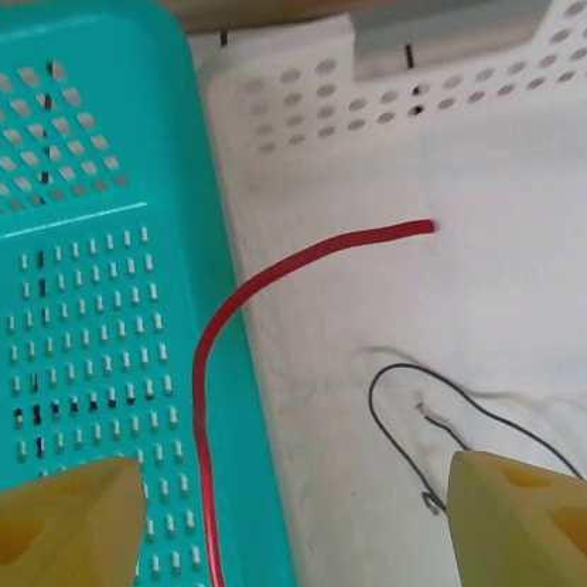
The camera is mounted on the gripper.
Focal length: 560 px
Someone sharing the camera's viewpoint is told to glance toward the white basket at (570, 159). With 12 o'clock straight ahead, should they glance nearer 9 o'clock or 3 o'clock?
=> 3 o'clock
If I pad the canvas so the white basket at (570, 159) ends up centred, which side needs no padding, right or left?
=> left
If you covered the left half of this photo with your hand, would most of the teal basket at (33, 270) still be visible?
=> no
